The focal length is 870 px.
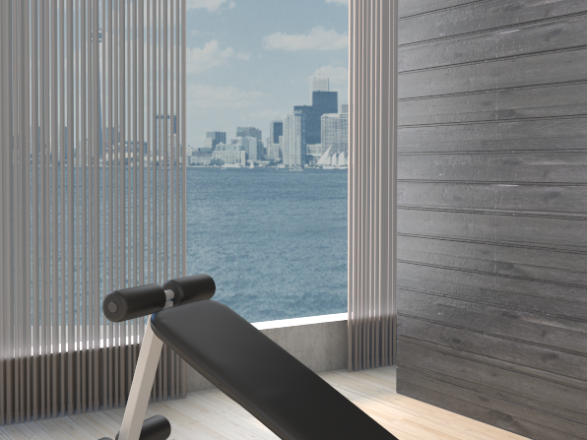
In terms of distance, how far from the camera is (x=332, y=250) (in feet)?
110

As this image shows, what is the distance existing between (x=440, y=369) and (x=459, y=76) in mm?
1296

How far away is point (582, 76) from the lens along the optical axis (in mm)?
3174

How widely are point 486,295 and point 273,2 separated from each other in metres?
30.5

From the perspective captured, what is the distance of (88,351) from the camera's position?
3.91m

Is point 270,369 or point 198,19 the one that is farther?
point 198,19

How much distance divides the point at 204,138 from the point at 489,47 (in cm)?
2988

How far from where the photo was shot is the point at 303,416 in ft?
7.18

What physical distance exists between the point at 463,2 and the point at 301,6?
30101mm

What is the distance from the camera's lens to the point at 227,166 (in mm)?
33155

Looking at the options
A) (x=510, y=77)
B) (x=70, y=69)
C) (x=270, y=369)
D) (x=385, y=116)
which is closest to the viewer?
(x=270, y=369)

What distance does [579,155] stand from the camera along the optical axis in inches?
126

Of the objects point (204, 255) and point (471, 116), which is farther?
point (204, 255)

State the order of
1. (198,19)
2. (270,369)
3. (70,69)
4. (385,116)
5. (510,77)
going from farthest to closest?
(198,19), (385,116), (70,69), (510,77), (270,369)

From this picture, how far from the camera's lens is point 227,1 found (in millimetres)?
32790

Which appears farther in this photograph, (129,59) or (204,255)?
(204,255)

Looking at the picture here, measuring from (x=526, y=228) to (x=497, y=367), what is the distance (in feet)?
1.97

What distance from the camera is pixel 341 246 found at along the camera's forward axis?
33.5 meters

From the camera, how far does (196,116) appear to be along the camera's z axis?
33.0 m

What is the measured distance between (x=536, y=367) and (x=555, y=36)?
1.28 m

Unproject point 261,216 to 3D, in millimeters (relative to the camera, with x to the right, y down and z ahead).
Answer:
(-1215, -157, 33321)

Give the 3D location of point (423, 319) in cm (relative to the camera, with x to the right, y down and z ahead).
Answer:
(59, 45, 399)

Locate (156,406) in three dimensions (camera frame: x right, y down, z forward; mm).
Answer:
(-614, 832, 3953)
